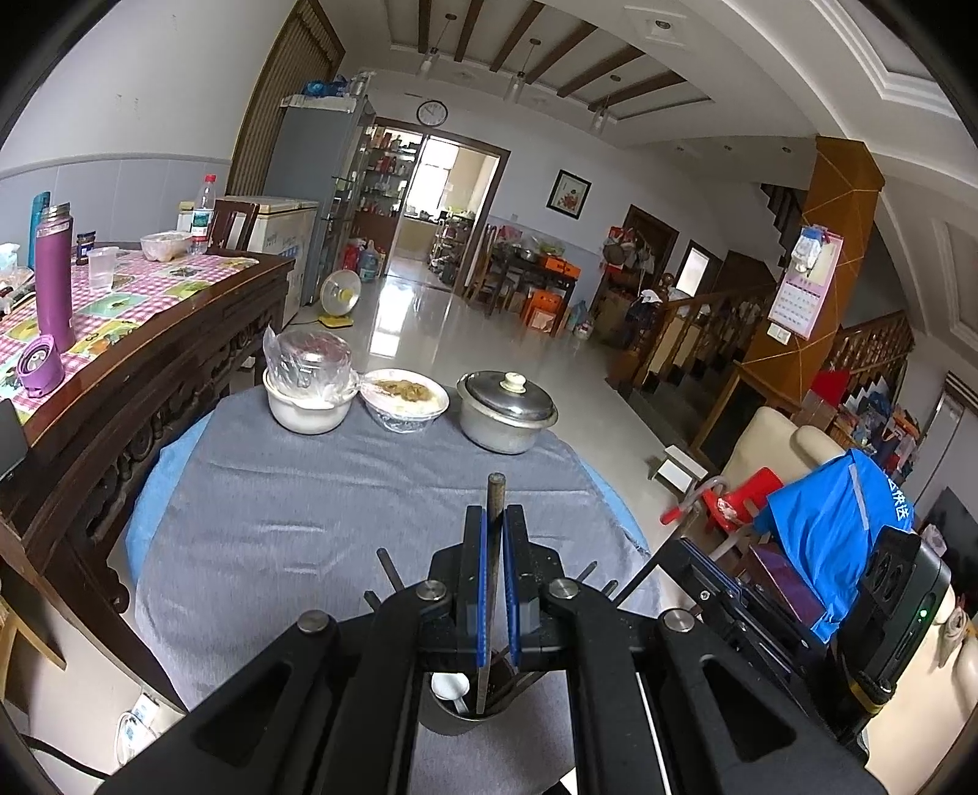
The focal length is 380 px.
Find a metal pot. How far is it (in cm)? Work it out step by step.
Position in the image: (504, 410)
Edges: (461, 412), (557, 412)
Size in pixels = 557 - 461 = 96 px
Actual size ~ 19.8 cm
Depth = focal length * actual size / size in pixels = 380 * 19.8 / 96 = 78.4 cm
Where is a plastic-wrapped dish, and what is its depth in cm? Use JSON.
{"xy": [405, 401], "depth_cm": 78.9}
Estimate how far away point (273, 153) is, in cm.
201.5
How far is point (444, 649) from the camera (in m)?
0.07
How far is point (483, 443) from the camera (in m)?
0.76
